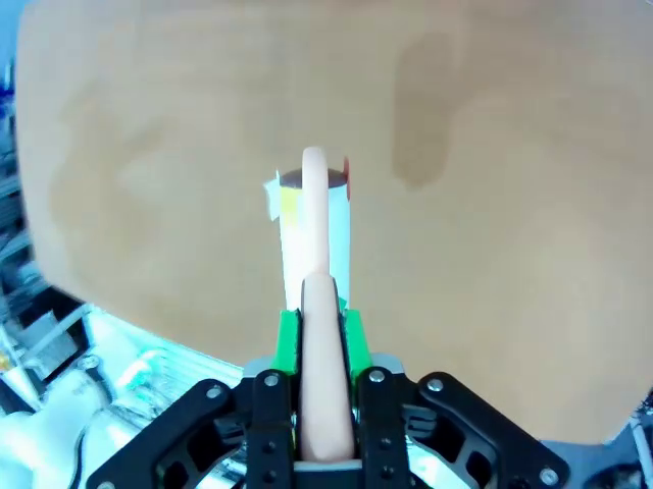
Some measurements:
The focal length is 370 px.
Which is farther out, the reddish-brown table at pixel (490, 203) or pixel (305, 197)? The reddish-brown table at pixel (490, 203).
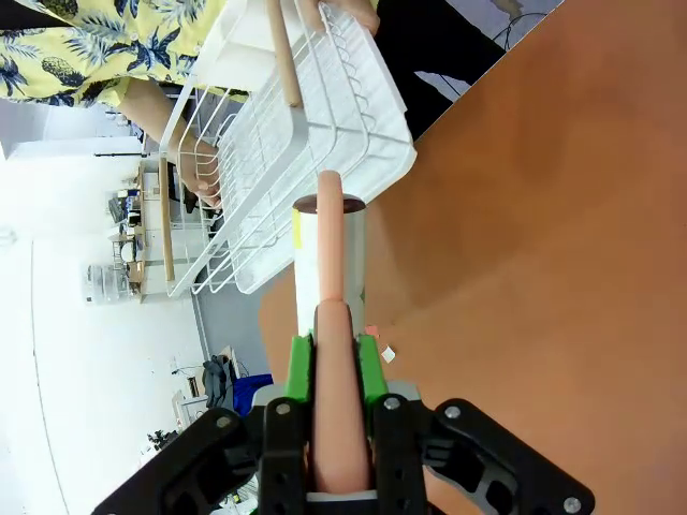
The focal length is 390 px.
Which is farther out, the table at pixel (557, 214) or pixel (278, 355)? Pixel (278, 355).
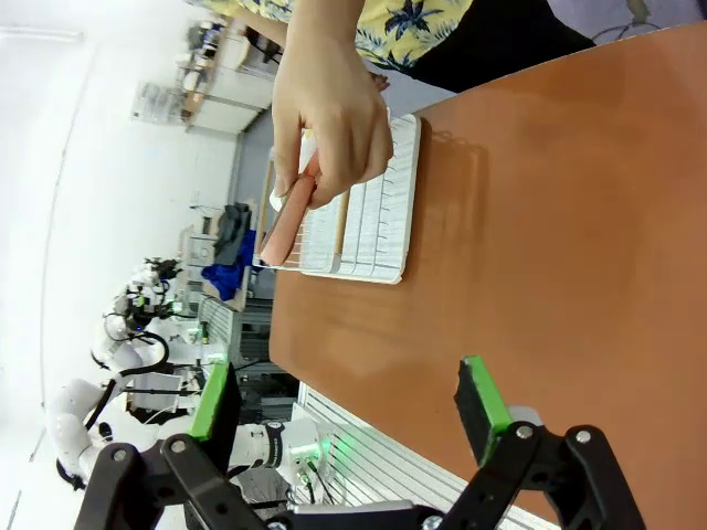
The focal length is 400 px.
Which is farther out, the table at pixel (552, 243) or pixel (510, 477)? The table at pixel (552, 243).
